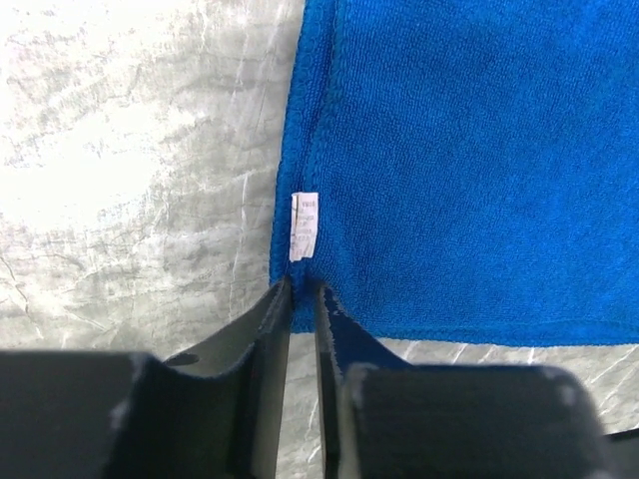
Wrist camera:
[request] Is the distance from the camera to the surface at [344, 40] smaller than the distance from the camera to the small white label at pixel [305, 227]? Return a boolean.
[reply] true
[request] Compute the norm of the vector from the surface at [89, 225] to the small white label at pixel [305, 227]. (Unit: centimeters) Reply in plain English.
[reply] distance from the surface at [89, 225] to the small white label at pixel [305, 227] is roughly 7cm
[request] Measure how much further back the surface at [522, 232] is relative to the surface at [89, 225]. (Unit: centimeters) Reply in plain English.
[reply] Seen from the camera, the surface at [522, 232] lies further off than the surface at [89, 225] by about 4cm.
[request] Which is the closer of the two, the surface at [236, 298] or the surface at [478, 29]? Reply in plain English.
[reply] Looking at the surface at [236, 298] and the surface at [478, 29], the camera sits closer to the surface at [478, 29].
